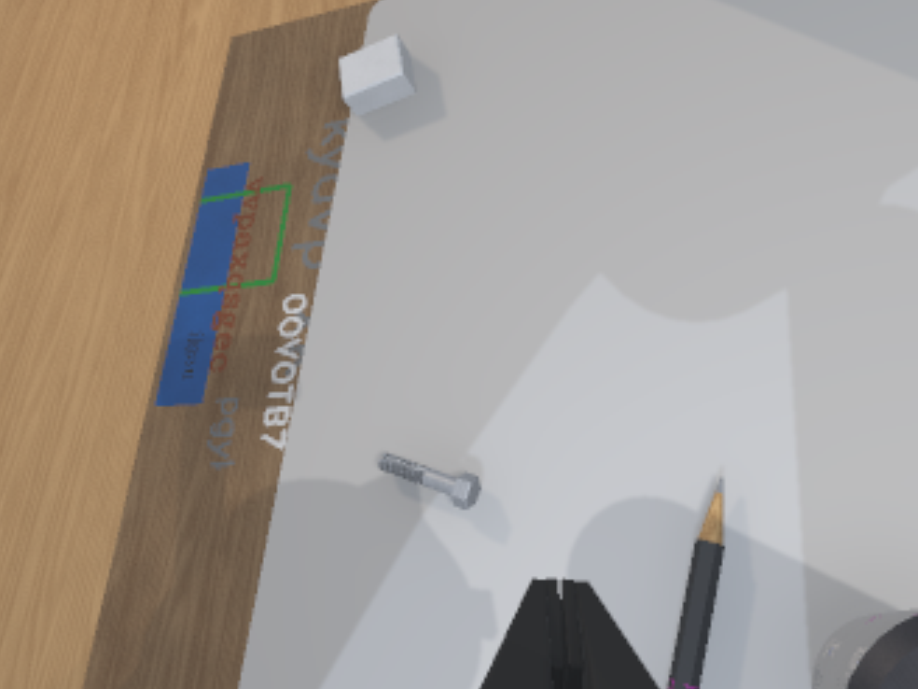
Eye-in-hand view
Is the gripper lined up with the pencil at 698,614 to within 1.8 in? no
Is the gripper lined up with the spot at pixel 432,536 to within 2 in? no
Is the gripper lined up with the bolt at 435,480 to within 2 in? no
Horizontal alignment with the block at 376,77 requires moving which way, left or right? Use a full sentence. The lateral correction needed for the block at 376,77 is to the left.
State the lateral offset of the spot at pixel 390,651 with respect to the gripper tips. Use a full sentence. To line the gripper up with the spot at pixel 390,651, it needs to move 5.8 cm left.
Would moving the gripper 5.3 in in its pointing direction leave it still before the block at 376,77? yes
